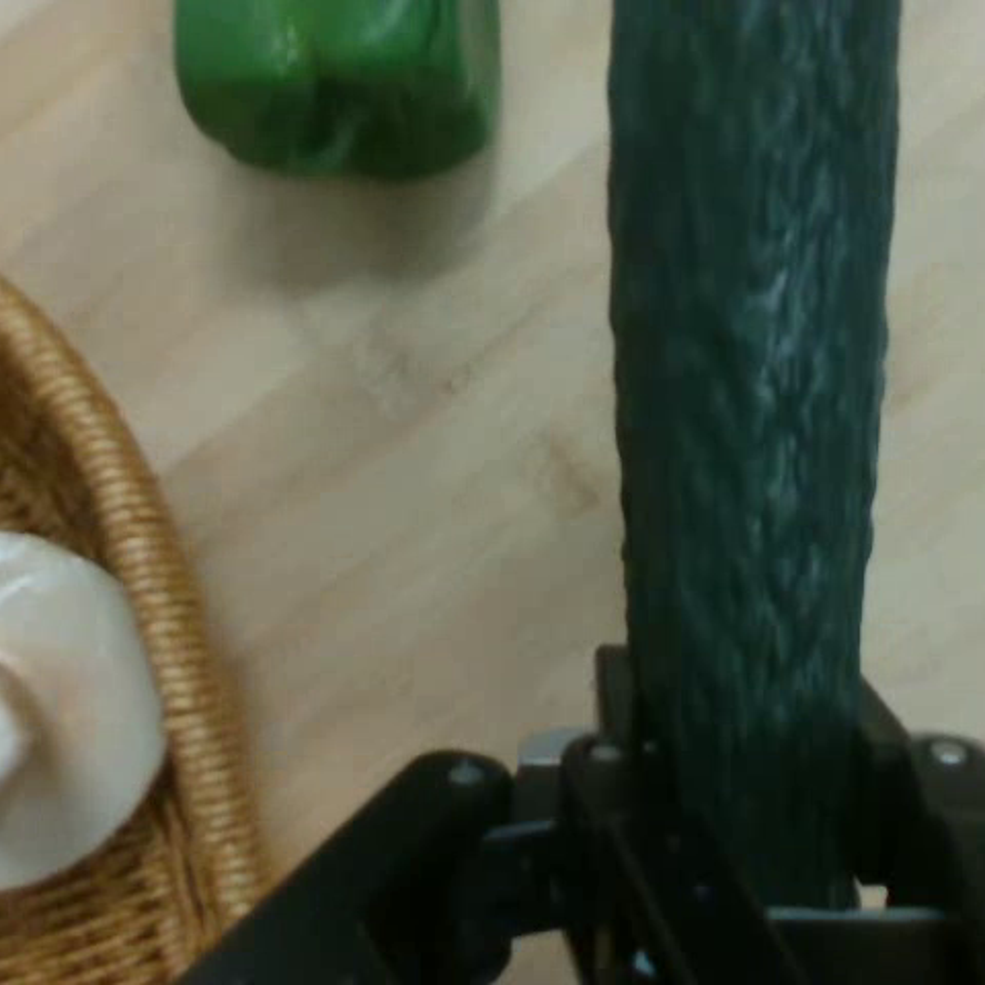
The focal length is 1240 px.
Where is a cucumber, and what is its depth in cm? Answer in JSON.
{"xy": [754, 411], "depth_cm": 13.3}
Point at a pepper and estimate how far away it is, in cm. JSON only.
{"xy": [337, 79], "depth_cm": 25.5}
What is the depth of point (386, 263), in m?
0.308
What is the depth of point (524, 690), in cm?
29.7
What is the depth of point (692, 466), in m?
0.136
